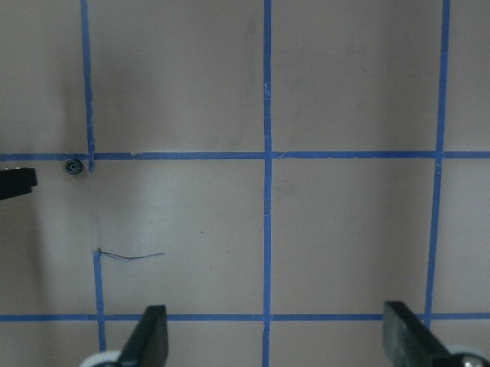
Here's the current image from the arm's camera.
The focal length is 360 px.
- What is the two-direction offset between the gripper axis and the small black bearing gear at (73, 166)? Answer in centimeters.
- Go 25.5 cm to the left and 4.8 cm up.
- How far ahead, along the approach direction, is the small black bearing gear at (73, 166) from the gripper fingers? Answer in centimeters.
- Roughly 33.9 cm ahead of the tips.
